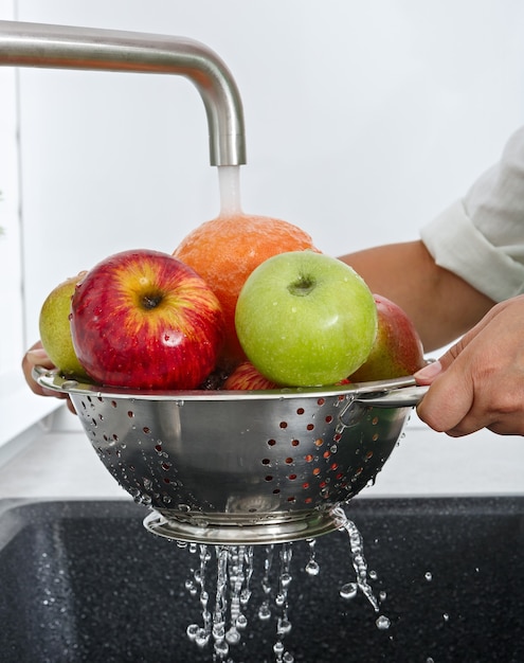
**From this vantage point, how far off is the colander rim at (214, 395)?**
about 71.5cm

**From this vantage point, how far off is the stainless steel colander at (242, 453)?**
about 74.6cm

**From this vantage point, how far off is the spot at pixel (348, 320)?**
about 74.8cm

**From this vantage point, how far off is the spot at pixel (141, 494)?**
about 79.6cm

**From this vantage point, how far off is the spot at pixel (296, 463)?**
about 75.6cm

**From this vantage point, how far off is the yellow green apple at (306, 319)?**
about 74.5cm

